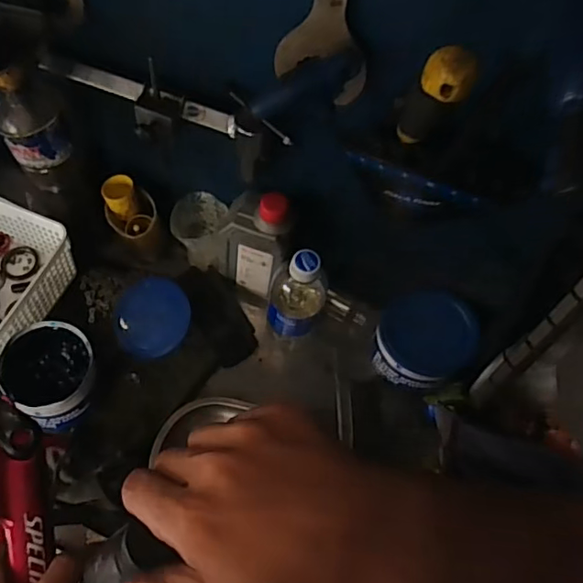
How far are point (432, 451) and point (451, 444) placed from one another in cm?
2.5

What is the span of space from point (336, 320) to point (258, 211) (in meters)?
0.20

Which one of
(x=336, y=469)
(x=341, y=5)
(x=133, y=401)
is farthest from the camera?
(x=133, y=401)

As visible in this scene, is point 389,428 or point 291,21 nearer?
point 291,21

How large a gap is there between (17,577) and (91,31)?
18.74 inches

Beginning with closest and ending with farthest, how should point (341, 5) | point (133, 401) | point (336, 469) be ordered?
point (336, 469)
point (341, 5)
point (133, 401)

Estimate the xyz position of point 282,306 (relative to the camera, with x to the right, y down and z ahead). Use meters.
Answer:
(-0.016, 0.020, 0.626)

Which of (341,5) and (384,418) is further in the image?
(384,418)

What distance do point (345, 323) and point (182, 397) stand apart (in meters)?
0.22

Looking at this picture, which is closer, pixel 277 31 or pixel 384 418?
pixel 277 31

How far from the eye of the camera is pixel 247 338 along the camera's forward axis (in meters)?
0.69

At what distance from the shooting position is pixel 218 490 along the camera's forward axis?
227 millimetres

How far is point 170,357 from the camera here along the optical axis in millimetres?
654

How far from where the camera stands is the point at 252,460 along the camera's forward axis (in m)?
0.24

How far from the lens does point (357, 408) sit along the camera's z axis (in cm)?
64.1

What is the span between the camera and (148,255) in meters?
0.69

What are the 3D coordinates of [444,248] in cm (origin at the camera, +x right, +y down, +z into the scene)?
(14.9, -4.1, 59.6)

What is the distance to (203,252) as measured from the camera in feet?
2.20

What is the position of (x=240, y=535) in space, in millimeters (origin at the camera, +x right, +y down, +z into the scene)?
(-23, 103, 222)

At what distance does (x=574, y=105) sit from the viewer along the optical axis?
230 millimetres

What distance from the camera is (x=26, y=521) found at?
306 mm

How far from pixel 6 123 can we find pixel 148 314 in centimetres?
27.1

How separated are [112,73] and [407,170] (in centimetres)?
30.9
